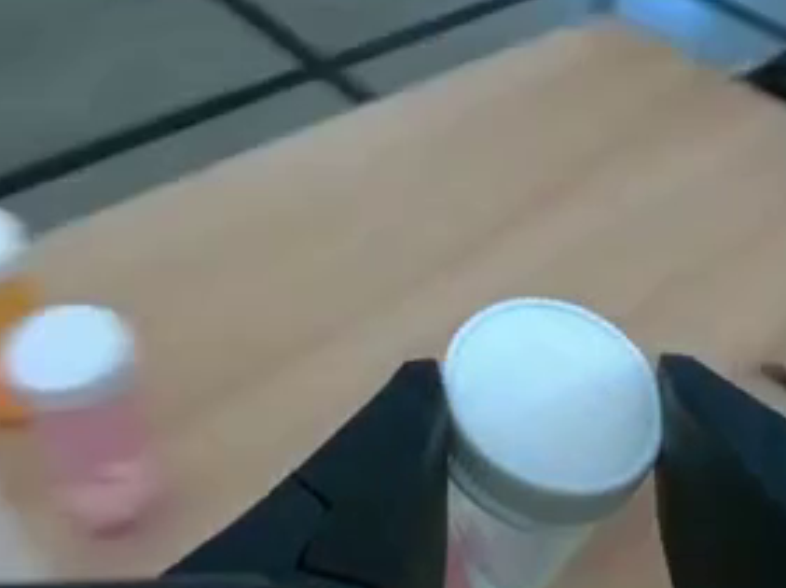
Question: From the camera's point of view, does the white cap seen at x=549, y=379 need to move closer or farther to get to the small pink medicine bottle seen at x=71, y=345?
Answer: farther

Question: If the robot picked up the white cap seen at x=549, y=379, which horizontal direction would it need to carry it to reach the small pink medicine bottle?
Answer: left

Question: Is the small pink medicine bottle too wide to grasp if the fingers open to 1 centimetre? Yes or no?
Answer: yes

